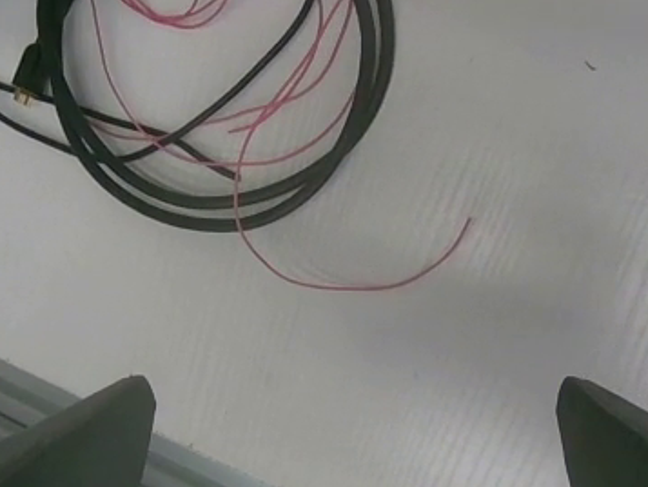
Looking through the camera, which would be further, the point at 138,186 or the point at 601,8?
the point at 138,186

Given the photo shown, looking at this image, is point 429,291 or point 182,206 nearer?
point 429,291

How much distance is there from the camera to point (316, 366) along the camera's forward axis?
0.29 meters

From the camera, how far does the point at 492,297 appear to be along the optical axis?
27.1 cm

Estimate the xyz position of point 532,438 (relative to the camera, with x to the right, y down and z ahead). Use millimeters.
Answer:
(81, 76, 266)

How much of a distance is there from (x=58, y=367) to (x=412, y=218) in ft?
0.59

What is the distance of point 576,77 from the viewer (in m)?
0.26

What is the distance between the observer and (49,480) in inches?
3.97

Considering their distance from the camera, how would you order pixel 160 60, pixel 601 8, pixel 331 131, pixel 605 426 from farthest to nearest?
pixel 160 60, pixel 331 131, pixel 601 8, pixel 605 426

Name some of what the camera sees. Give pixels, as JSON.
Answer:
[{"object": "cables", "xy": [227, 215]}]

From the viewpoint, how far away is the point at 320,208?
0.958 ft

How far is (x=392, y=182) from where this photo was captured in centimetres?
28.3

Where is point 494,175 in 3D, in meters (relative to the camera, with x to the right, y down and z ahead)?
(0.065, -0.026, 0.271)

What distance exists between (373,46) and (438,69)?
27mm

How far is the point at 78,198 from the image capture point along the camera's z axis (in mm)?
326

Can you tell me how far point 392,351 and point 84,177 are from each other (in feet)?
0.52

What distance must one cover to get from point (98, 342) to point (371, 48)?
0.577ft

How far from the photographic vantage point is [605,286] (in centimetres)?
25.9
